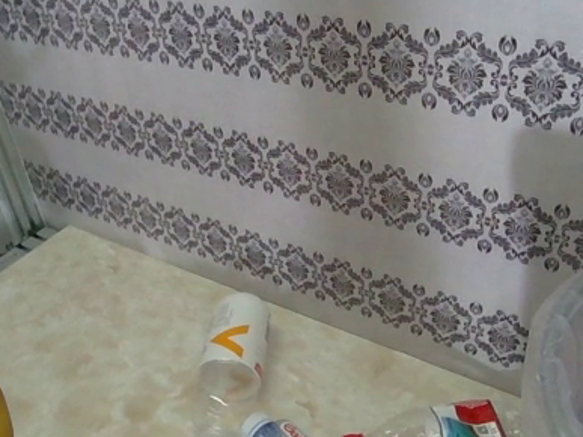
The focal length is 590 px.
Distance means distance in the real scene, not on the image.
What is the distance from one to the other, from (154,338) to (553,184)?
0.484 m

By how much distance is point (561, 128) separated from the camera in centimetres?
44.8

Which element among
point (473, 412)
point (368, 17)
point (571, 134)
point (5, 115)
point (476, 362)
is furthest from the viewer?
point (5, 115)

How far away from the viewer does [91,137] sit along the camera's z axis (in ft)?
2.571

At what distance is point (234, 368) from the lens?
0.605m

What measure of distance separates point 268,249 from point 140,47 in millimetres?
272

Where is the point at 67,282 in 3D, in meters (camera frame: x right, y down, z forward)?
(-0.310, 0.088, 0.824)

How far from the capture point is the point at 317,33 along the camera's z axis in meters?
0.519

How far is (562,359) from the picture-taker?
299mm

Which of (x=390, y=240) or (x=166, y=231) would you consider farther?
(x=166, y=231)

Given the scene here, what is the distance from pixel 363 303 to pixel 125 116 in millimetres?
363

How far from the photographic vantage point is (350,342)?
2.279ft

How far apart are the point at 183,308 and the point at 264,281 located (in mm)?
113

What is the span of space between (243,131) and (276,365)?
264mm

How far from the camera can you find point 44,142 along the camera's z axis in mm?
851

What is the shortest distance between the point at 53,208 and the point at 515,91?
739 mm

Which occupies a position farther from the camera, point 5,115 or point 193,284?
point 5,115

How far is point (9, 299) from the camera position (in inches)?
31.82

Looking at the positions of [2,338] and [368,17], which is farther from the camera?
[2,338]

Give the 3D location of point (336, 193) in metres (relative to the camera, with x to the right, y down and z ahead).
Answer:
(0.046, -0.026, 0.607)

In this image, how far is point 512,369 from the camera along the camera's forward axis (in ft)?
1.979

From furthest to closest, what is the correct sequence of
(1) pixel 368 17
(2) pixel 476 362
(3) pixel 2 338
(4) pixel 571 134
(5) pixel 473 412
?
(3) pixel 2 338 > (2) pixel 476 362 > (5) pixel 473 412 > (1) pixel 368 17 > (4) pixel 571 134

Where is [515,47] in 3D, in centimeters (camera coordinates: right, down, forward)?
(16.8, -12.8, 43.3)
